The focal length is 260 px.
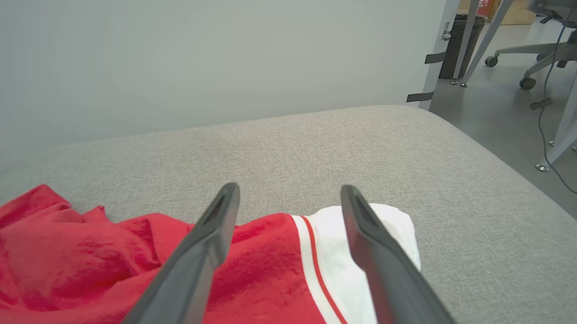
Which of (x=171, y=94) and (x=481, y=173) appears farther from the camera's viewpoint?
(x=171, y=94)

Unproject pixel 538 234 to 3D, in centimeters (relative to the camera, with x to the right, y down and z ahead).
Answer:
(22.0, 6.4, 22.1)

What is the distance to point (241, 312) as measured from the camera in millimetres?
170

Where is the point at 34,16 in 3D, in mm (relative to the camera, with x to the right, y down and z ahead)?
(-476, -275, 440)

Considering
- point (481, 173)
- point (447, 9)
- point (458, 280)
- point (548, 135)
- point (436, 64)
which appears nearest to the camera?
point (458, 280)

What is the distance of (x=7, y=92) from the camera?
520 millimetres

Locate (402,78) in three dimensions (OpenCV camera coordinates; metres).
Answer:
(0.252, -0.186, 0.575)

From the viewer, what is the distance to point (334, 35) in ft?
1.66

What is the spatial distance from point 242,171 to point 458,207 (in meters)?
0.22

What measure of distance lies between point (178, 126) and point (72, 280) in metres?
0.47

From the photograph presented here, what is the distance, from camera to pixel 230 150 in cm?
32.9

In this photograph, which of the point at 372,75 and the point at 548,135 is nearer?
the point at 372,75

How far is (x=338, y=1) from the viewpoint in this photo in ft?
1.55

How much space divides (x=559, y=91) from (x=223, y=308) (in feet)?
6.67

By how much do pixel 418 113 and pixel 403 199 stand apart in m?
0.22

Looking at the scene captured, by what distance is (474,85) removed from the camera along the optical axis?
155.3 cm

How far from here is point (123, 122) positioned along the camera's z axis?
0.58m

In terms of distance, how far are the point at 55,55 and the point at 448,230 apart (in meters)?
0.72

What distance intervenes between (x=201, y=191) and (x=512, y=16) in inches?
127.88

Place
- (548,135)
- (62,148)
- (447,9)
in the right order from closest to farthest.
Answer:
1. (62,148)
2. (447,9)
3. (548,135)

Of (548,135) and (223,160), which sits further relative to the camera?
(548,135)

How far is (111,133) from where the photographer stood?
1.958 feet

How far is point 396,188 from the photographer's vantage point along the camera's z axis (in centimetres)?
26.8
